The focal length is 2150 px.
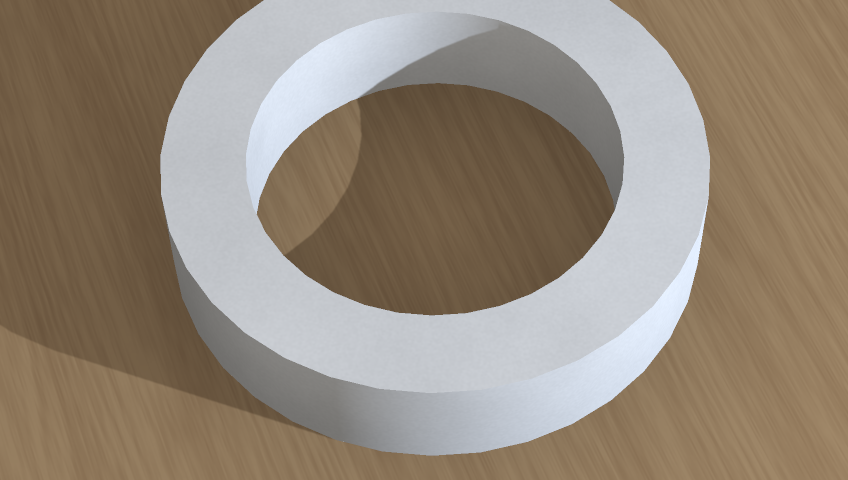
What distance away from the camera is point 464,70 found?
469 millimetres

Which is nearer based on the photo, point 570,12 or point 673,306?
point 673,306

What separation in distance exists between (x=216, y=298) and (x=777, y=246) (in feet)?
0.390

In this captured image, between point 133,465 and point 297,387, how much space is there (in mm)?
37

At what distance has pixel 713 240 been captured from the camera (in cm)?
44.9

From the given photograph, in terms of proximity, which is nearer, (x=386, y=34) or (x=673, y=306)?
(x=673, y=306)

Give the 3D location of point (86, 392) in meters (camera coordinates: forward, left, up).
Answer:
(0.430, 0.067, -0.030)

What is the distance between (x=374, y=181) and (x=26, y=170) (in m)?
0.075

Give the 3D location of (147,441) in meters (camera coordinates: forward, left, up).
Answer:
(0.423, 0.054, -0.040)

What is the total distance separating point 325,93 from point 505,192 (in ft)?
0.146

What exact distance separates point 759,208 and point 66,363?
147mm

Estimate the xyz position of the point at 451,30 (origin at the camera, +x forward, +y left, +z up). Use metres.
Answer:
(0.459, -0.006, 0.045)

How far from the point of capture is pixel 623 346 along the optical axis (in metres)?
0.413

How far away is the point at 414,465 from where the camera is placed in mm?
420

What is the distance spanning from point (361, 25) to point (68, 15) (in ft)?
0.247

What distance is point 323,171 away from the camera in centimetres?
46.0

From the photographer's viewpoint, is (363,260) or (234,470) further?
(363,260)

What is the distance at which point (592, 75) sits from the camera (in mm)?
444

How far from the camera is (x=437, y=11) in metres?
0.454

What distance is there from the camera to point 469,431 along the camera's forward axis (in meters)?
0.414

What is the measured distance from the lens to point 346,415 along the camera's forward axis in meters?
0.414
